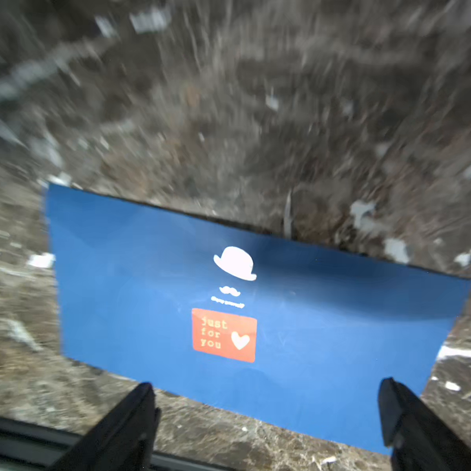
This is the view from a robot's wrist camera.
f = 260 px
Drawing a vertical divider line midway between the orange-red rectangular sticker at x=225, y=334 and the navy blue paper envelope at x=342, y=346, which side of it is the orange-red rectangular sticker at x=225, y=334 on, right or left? left
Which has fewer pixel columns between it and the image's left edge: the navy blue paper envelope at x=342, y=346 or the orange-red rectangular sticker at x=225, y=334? the orange-red rectangular sticker
